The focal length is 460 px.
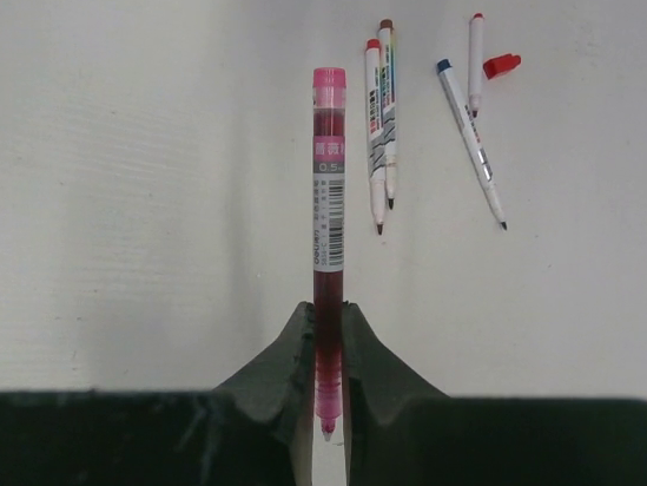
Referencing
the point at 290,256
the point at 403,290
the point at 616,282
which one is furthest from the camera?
the point at 616,282

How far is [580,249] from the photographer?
15.14 inches

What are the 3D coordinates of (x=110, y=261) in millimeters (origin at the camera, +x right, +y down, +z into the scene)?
(-109, 9, 237)

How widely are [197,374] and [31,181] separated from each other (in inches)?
5.02

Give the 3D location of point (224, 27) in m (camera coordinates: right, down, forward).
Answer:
(-0.060, -0.130, 0.283)

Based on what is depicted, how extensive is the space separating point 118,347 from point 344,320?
0.158 meters

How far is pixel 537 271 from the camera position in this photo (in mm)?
360

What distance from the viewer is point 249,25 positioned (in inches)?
11.40

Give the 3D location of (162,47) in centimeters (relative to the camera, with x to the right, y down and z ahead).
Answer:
(-9.2, -11.1, 26.5)

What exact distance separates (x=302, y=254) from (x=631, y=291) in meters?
0.320

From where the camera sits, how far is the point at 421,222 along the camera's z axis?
0.320m

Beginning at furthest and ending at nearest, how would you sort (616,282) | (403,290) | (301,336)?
1. (616,282)
2. (403,290)
3. (301,336)

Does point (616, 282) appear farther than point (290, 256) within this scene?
Yes

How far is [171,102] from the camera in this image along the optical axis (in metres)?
0.262

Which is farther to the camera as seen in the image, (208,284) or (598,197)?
(598,197)

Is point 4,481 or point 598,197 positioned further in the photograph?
point 598,197

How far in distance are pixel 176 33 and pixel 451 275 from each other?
9.23 inches

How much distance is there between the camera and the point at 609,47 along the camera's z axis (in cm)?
44.7

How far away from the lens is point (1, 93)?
22.9cm

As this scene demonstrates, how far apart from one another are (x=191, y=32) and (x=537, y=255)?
29.6cm

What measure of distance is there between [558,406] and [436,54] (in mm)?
359

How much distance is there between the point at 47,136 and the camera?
0.768 feet

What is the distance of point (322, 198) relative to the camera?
0.447 feet
